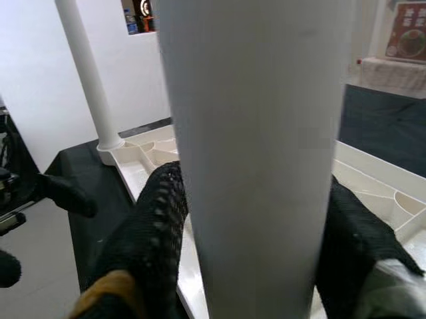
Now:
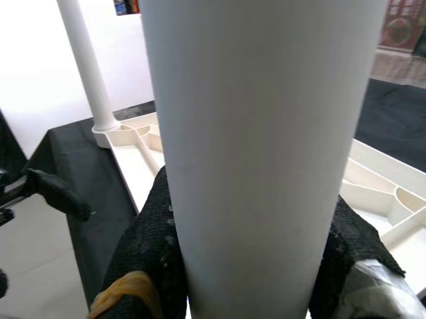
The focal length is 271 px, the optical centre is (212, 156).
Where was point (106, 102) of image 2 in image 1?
[111, 121]
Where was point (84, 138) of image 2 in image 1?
[92, 157]
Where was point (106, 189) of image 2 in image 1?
[112, 203]
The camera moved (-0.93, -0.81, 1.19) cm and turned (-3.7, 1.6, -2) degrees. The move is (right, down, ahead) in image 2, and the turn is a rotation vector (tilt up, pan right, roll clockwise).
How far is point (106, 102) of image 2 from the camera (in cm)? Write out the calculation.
Match in image 1: (111, 121)
Lens distortion: small
With the camera's turn undone = (111, 121) rotated by (3.7, -1.6, 2) degrees = (103, 99)
Shift in x = 103 - 106 = -3 px, too small to triangulate
Depth: about 48.0 cm
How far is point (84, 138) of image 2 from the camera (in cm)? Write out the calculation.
Match in image 1: (92, 157)
Lens distortion: small
With the camera's turn undone = (92, 157) rotated by (3.7, -1.6, 2) degrees = (83, 135)
Shift in y = 135 - 138 = -3 px, too small to triangulate
Depth: about 50.6 cm
